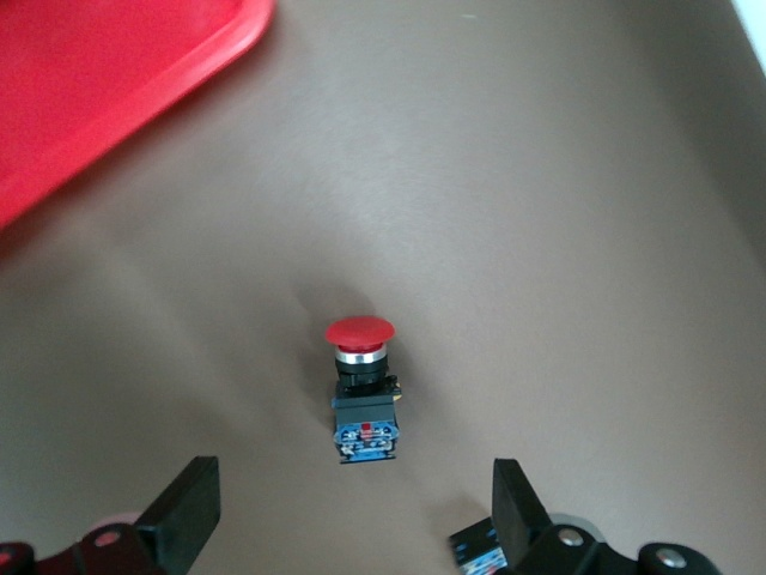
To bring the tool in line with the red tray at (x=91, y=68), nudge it left.
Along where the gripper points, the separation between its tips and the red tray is nine centimetres.
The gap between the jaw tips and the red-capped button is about ten centimetres.
